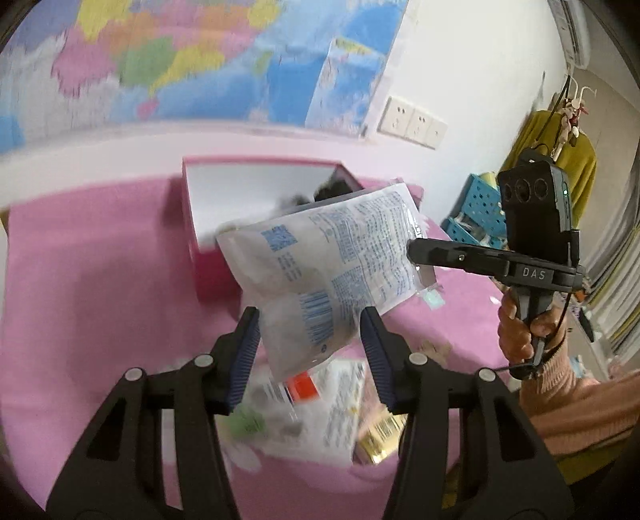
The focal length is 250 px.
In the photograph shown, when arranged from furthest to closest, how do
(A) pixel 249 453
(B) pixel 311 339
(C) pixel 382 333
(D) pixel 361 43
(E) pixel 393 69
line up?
(E) pixel 393 69 > (D) pixel 361 43 > (A) pixel 249 453 > (B) pixel 311 339 > (C) pixel 382 333

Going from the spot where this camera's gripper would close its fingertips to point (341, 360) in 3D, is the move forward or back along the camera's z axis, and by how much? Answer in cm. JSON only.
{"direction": "forward", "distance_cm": 11.0}

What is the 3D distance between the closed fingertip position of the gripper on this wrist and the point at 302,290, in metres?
0.022

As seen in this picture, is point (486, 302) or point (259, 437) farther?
point (486, 302)

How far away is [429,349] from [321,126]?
0.426 metres

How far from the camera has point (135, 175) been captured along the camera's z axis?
0.317 m

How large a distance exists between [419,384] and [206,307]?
26.1 centimetres

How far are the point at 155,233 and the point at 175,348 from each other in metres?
0.192

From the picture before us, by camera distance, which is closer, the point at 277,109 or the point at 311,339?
the point at 311,339

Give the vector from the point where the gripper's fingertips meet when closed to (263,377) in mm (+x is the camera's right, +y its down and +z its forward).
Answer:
(-47, 91, 89)

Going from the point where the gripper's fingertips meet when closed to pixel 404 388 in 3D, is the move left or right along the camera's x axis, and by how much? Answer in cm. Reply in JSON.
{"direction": "right", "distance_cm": 2.9}

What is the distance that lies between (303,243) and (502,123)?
1081 millimetres

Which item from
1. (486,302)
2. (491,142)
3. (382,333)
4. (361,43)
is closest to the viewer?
(382,333)

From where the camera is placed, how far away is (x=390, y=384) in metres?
0.068

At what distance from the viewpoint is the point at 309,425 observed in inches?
7.26

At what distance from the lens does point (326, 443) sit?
171mm

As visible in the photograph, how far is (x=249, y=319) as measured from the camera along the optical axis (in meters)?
0.099

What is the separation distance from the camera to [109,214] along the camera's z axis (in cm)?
29.4

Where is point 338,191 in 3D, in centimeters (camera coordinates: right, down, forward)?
(4.2, -9.0, 36.2)

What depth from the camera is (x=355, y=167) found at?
1.754ft

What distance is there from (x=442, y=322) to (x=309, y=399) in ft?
0.904

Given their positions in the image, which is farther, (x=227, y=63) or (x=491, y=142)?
(x=491, y=142)

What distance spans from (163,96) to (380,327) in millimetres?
391

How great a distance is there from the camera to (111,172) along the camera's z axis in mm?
289

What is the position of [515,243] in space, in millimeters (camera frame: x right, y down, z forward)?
(196, -8, 174)

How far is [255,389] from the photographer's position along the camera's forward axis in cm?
20.9

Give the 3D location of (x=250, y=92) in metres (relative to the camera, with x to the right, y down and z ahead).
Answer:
(-0.095, -0.250, 0.320)
